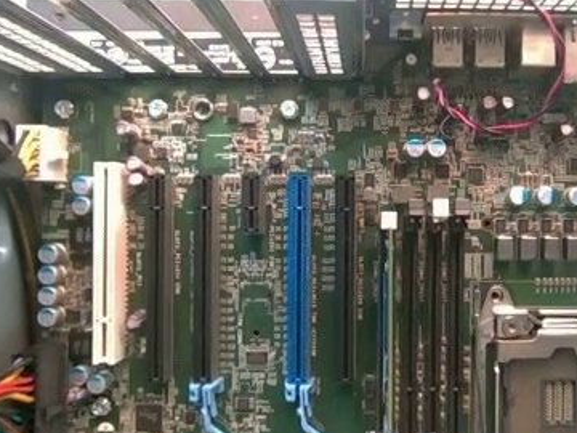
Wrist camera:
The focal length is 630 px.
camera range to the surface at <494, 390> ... 27.5 centimetres
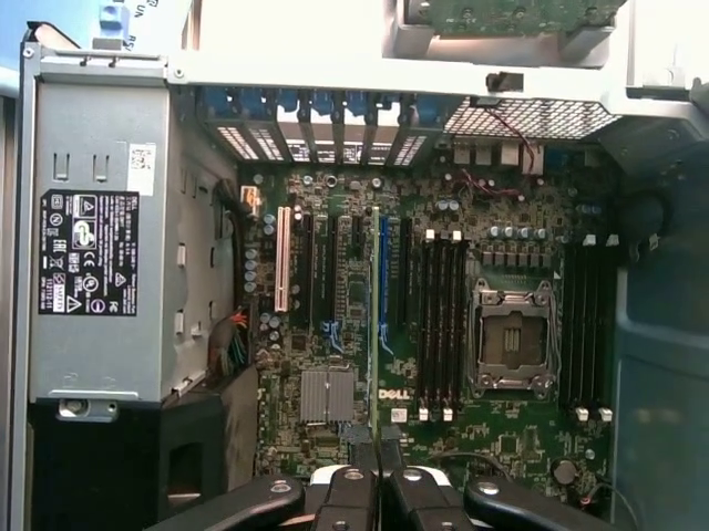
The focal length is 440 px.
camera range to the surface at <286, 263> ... 35.8 centimetres
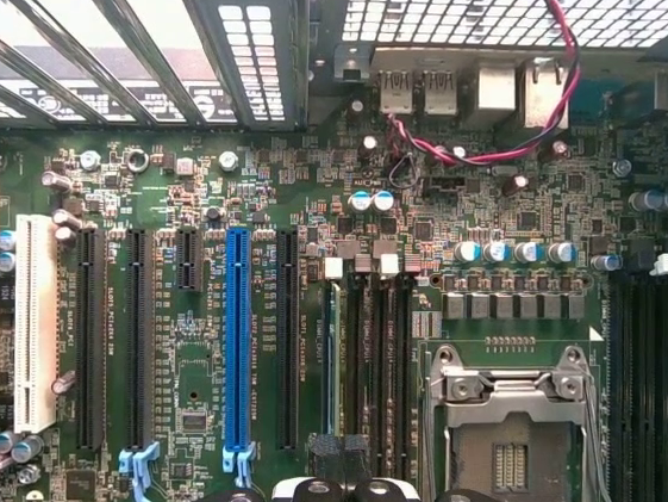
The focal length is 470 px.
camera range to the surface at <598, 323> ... 20.8 centimetres
